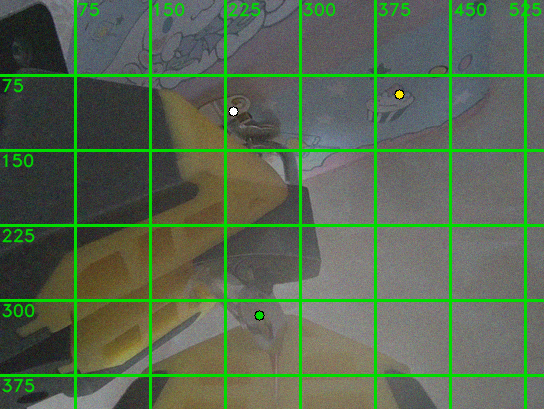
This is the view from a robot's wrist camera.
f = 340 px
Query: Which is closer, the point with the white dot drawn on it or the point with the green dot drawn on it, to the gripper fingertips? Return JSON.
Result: {"estimate": "point with the green dot drawn on it"}
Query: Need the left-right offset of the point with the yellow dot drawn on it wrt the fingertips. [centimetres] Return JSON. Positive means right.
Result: {"right_cm": 4.3}
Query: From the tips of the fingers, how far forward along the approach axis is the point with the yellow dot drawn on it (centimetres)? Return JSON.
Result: {"estimate_cm": 4.9}
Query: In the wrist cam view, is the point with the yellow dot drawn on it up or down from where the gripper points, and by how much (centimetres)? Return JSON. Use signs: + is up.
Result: {"up_cm": 5.8}
